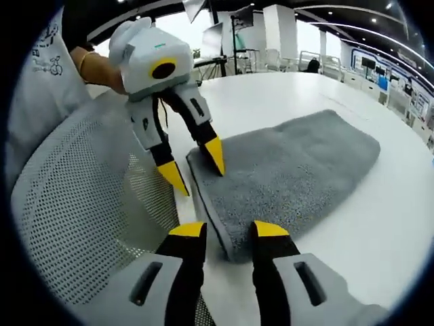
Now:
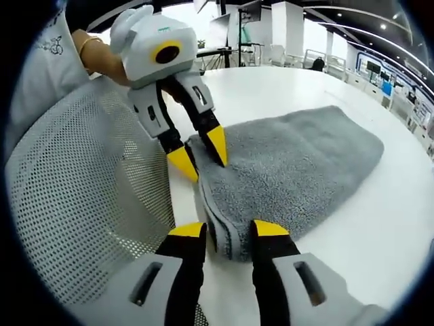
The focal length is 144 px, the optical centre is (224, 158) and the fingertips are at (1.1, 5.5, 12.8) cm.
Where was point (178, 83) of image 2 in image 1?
[176, 96]
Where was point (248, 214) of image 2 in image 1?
[246, 217]
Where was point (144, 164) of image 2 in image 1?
[147, 176]
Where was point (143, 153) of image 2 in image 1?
[144, 166]
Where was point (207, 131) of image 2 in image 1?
[205, 142]
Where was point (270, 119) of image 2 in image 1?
[266, 130]
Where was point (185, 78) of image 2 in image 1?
[183, 91]
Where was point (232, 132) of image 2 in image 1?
[230, 144]
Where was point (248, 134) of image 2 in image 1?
[245, 146]
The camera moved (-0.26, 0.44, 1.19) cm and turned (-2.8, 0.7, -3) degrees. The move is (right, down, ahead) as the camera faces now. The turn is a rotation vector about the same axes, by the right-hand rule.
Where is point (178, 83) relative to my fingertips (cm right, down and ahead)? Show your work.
Match in image 1: (176, 96)
Lens distortion: too large to triangulate
Depth: about 14.3 cm
Right of the camera: about -5.2 cm
Down from the camera: about -8.6 cm
Offset = (right, down, depth) - fingertips = (-5.2, -8.6, 14.3) - (1.1, 5.5, 12.8) = (-6.3, -14.1, 1.5) cm
If I closed now, would that point be between the fingertips? no
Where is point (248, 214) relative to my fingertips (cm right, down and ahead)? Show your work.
Match in image 1: (246, 217)
Lens distortion: small
Without the rotation = (246, 217) rotated by (2.8, -0.7, 3) degrees = (241, 210)
Shift in x = 241 - 248 = -7 px, too small to triangulate
Depth: about 12.5 cm
Right of the camera: about 2.2 cm
Down from the camera: about 5.1 cm
Offset = (right, down, depth) - fingertips = (2.2, 5.1, 12.5) - (1.1, 5.5, 12.8) = (1.1, -0.4, -0.3) cm
If I closed now, would that point be between the fingertips? yes
